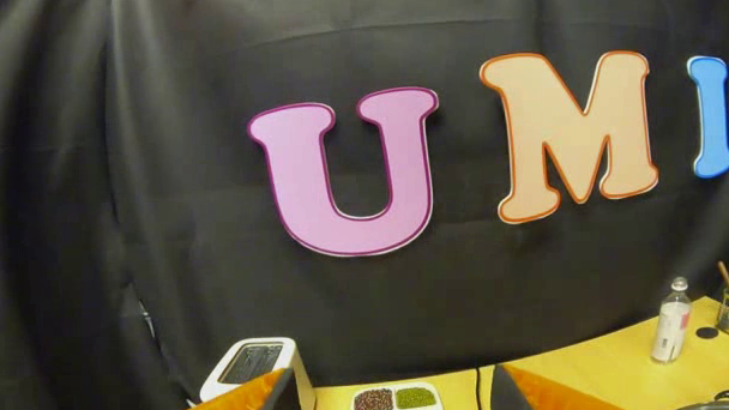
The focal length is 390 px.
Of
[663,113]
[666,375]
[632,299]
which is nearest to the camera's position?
[666,375]

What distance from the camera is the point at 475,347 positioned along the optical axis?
0.676 m

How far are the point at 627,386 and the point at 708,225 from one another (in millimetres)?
431

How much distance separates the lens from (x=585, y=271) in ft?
2.067

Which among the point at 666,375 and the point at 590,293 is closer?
the point at 666,375

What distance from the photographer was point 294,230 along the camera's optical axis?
63.2 cm

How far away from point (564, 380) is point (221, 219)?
69.3cm

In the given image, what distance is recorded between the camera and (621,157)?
1.859 feet

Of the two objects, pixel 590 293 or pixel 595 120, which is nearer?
pixel 595 120

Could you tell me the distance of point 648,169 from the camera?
571 mm

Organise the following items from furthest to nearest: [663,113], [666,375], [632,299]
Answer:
[632,299], [663,113], [666,375]

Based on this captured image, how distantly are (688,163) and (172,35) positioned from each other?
104.4 centimetres

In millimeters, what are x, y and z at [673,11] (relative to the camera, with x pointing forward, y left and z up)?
(483, -614, 446)

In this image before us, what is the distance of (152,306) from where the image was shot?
2.210 feet

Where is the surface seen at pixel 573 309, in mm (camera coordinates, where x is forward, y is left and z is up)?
(652, -411, -239)

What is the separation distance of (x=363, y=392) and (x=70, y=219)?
0.635 meters

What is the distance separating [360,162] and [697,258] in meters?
0.758

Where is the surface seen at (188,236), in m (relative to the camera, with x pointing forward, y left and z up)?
(0.647, 0.322, -0.066)

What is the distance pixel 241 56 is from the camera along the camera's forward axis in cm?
57.6

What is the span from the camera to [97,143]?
1.971ft

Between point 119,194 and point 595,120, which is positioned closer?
point 595,120

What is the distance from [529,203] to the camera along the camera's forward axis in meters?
0.597

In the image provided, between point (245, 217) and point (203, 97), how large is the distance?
0.246 metres
